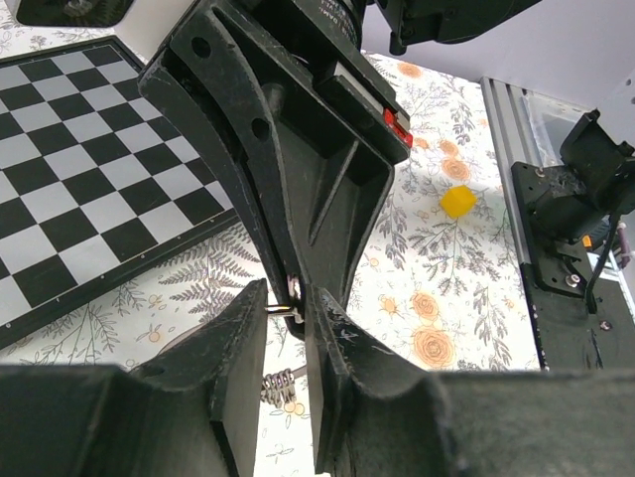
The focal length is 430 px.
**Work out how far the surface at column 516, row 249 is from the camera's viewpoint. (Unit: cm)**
The surface at column 516, row 249 sits about 50.3 cm away.

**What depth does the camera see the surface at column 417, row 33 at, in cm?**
About 21.9 cm.

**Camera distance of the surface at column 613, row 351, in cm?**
44.1 cm from the camera.

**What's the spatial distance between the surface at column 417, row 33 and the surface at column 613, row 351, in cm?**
Just about 39.6 cm.

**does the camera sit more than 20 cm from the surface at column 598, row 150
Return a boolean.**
true

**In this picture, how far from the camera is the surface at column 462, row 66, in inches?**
Its depth is about 28.3 in.

